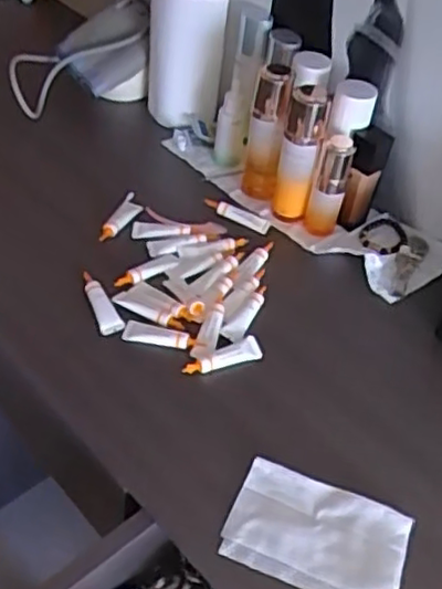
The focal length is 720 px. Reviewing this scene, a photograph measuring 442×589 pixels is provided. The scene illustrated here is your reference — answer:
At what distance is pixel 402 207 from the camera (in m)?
0.906

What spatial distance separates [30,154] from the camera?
0.982 metres

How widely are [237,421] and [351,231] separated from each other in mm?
316

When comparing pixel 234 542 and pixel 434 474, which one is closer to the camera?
pixel 234 542

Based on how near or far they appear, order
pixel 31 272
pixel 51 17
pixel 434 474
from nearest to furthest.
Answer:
1. pixel 434 474
2. pixel 31 272
3. pixel 51 17

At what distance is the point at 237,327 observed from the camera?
727 millimetres

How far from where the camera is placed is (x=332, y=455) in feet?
2.076

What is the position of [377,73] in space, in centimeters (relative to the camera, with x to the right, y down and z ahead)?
(17.1, -24.3, 79.0)

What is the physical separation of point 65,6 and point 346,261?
2.436 ft

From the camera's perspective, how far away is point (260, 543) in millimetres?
572

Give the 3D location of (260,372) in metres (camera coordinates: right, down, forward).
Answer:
(0.038, 0.077, 0.703)

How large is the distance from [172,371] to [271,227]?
0.813ft

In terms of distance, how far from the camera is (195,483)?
0.598m

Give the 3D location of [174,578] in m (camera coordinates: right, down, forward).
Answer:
(-0.042, 0.255, 0.647)

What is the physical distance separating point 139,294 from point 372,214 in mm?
320

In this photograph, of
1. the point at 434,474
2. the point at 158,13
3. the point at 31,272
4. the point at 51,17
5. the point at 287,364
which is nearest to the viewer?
the point at 434,474

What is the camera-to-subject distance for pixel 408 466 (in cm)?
63.8

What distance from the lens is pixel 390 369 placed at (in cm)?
73.0

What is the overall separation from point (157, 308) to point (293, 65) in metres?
0.330

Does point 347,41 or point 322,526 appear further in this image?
point 347,41

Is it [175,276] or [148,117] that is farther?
[148,117]

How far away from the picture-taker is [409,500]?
609 mm

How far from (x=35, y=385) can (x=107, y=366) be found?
70 mm
